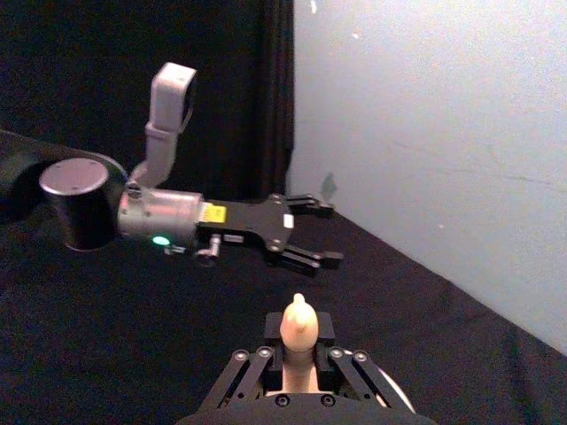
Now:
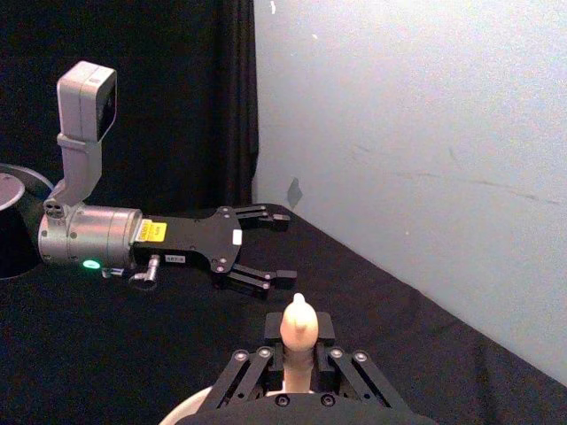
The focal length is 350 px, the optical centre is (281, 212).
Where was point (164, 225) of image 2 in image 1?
[224, 208]
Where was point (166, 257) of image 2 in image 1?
[225, 236]
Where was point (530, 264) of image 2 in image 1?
[564, 258]
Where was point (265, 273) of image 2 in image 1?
[314, 253]
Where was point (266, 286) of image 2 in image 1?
[316, 265]
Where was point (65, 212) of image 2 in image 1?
[142, 194]
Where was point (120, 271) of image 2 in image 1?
[182, 249]
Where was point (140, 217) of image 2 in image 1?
[203, 200]
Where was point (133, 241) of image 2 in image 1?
[198, 221]
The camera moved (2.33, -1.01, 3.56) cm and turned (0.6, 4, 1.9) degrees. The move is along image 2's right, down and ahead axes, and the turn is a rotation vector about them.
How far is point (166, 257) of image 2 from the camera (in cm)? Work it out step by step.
Same point in image 1: (225, 236)
Lens distortion: small
Corrected for the turn = (225, 236) rotated by (-0.6, -4, -1.9) degrees = (200, 242)
Parallax in x = 200 - 166 = 34 px
Pixels from centre = 200 - 281 = -81 px
Depth = (focal length · move right - pixels from centre · move ahead) / parallax = (350 · 2.33 - (-81) · 3.56) / 34 = (815.5 - (-288.36)) / 34 = 1103.86 / 34 = 32.5 cm
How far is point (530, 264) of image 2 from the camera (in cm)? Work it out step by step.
Same point in image 1: (564, 258)
Lens distortion: small
Corrected for the turn = (564, 258) rotated by (-0.6, -4, -1.9) degrees = (527, 251)
Parallax in y = 251 - 264 = -13 px
Pixels from centre = 251 - 212 = 39 px
Depth = (focal length · move down - pixels from centre · move ahead) / parallax = (350 · (-1.01) - 39 · 3.56) / (-13) = (-353.5 - 138.84) / (-13) = -492.34 / (-13) = 37.9 cm
